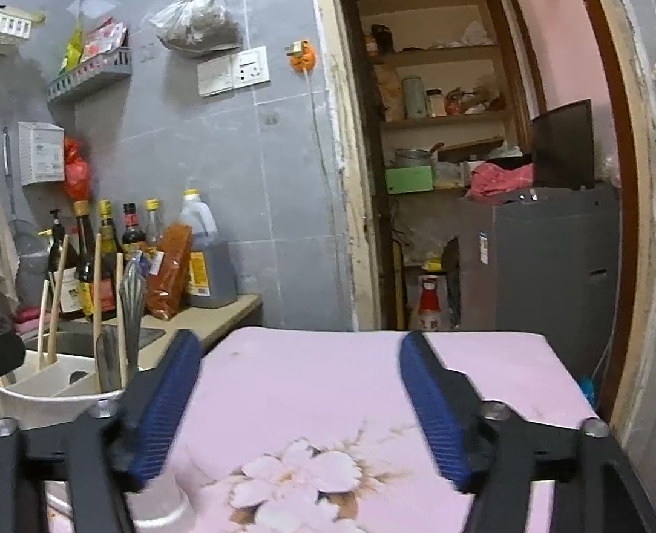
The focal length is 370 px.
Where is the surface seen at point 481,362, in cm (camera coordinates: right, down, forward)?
(18.7, 11.8, 41.5)

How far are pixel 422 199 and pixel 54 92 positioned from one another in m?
1.77

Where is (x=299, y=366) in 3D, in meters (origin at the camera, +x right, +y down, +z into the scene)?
(-0.035, 0.128, 0.463)

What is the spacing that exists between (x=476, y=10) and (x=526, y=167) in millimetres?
1039

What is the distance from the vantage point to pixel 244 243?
81.3 centimetres

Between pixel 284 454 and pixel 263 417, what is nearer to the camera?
pixel 284 454

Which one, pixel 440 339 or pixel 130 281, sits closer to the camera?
pixel 130 281

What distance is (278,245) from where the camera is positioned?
2.615 ft

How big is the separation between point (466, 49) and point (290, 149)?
5.104 feet

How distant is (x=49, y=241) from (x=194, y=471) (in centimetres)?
79.6

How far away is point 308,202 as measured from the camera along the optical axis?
76.5 cm

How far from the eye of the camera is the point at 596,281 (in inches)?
39.40

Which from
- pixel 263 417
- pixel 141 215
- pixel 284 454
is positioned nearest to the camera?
pixel 284 454

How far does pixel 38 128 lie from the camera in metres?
0.66

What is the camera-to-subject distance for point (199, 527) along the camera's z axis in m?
0.21

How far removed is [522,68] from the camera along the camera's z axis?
1555 mm

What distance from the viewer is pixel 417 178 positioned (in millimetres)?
1811

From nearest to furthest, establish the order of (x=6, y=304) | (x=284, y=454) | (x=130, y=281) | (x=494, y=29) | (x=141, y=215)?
(x=130, y=281) → (x=284, y=454) → (x=6, y=304) → (x=141, y=215) → (x=494, y=29)

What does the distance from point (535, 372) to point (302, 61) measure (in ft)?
2.25

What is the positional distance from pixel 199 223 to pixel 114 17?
0.70 meters

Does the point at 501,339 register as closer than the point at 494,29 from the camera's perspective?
Yes

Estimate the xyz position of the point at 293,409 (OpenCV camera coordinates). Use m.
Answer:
(-0.035, 0.152, 0.375)

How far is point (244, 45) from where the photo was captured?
2.321 ft
